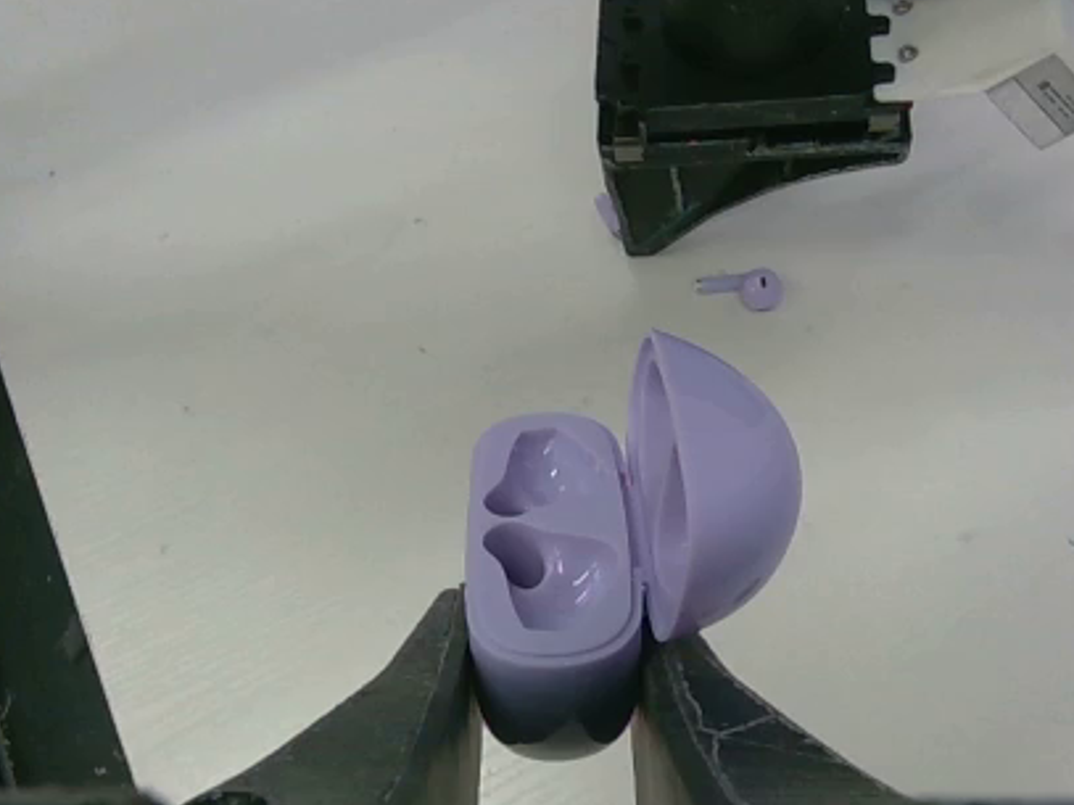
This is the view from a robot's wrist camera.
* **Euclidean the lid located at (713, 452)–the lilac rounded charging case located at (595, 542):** 2.0 cm
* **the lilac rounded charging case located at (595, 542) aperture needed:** 4.5 cm
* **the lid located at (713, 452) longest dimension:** 3.2 cm
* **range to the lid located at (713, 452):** 11.4 cm
